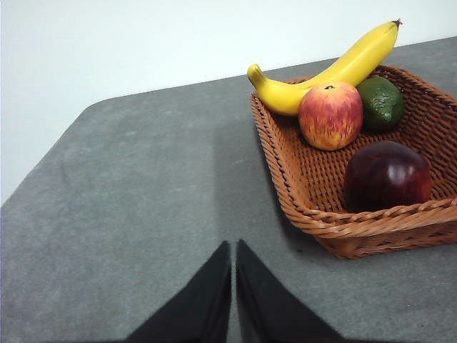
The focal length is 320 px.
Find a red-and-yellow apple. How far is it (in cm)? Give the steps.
Location: (330, 108)
Edge pixels: (330, 82), (330, 150)
Apparent size = 150 - 82 = 68 px
True size ≈ 7.4 cm
Distance from the camera = focal length · true size / apparent size = 320 · 7.4 / 68 = 34.8 cm
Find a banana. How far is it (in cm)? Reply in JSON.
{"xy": [281, 96], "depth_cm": 39.2}
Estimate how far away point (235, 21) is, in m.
0.66
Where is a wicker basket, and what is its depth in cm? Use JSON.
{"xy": [307, 173], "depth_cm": 34.4}
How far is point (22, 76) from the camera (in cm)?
66.7
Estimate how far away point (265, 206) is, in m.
0.33
